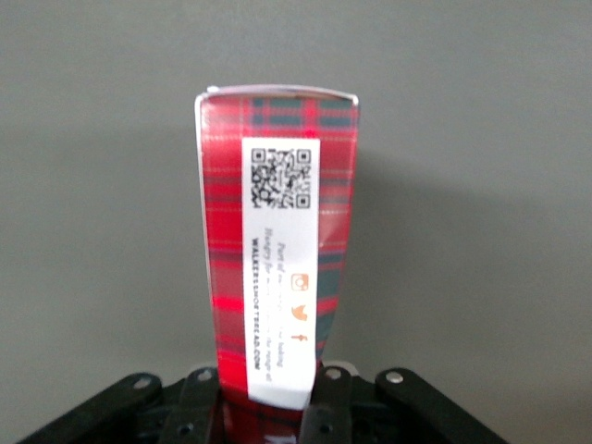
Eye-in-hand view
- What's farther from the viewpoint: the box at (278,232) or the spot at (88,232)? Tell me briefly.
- Farther: the spot at (88,232)
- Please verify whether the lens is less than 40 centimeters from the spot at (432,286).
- yes
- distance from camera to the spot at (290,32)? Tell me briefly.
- About 26 centimeters from the camera.
